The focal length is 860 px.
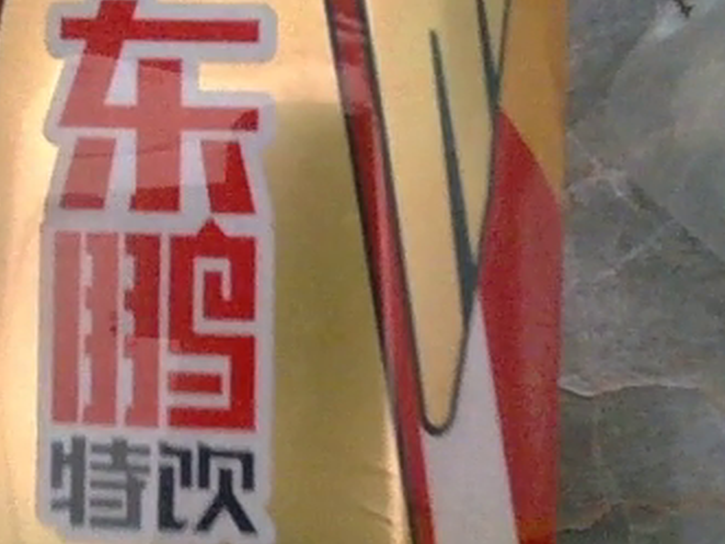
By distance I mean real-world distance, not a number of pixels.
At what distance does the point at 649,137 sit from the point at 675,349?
3.0 centimetres

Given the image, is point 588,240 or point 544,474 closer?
point 544,474

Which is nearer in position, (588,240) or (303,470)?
(303,470)

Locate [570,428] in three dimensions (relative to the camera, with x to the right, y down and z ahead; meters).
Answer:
(0.030, 0.022, 0.125)

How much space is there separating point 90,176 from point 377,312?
21mm

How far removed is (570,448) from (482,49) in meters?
0.077

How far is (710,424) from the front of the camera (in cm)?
12.5

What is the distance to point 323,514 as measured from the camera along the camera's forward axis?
58 mm

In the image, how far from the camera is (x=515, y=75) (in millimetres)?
65

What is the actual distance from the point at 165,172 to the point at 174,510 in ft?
0.075

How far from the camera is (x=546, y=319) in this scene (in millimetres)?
71

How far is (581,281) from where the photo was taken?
0.124 meters

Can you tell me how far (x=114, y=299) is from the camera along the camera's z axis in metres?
0.057

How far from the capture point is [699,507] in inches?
4.94

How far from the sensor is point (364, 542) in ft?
0.192

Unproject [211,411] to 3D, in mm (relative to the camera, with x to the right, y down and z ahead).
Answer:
(-10, 9, 57)

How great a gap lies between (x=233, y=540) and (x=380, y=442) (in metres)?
0.012

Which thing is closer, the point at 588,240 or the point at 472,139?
the point at 472,139

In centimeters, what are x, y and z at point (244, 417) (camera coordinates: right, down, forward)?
(-0.8, 1.0, 5.8)

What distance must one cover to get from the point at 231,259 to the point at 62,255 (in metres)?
0.012

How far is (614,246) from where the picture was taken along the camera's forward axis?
124 millimetres
